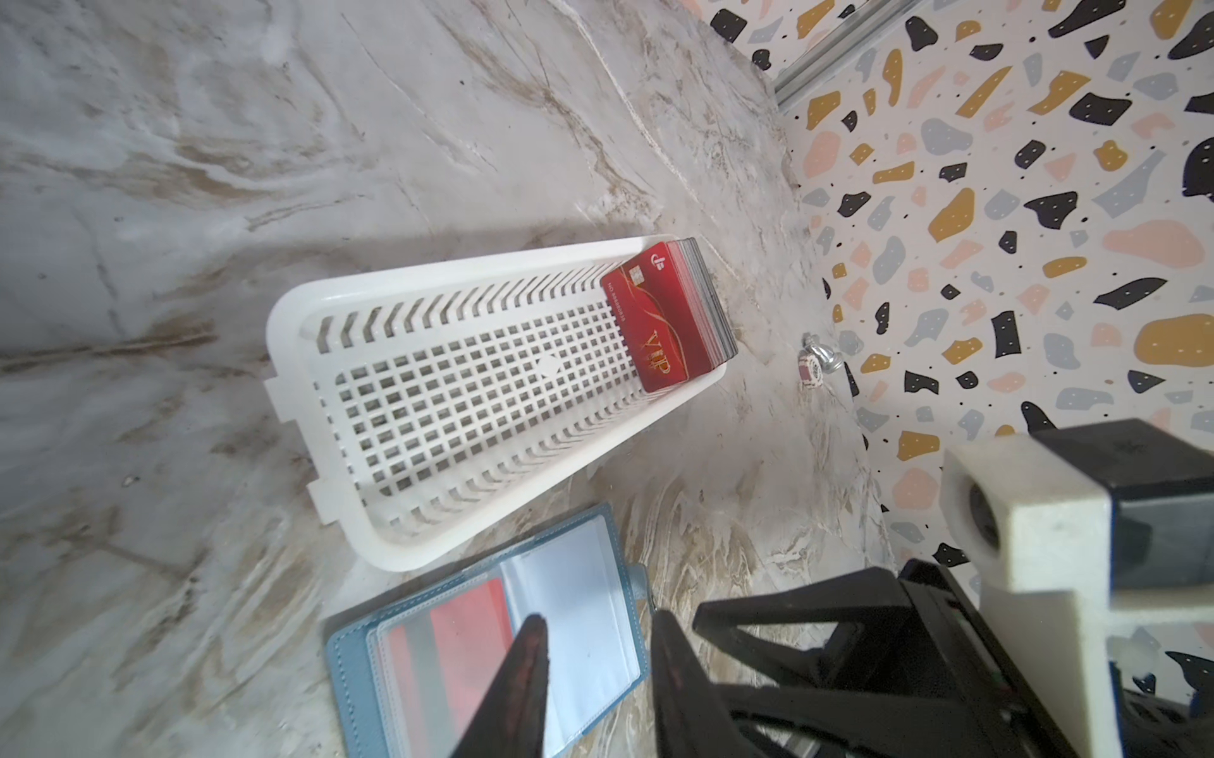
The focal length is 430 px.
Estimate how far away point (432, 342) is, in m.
0.220
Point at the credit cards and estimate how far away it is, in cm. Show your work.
Location: (664, 319)
Edges: (643, 251), (695, 378)
Size in pixels = √((695 − 643)² + (378 − 251)²) = 137 px
Real size ≈ 8.8 cm
Distance from the camera = focal length × real size / size in pixels = 430 × 8.8 / 137 = 27.6 cm
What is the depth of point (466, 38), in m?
0.277
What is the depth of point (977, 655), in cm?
14.6
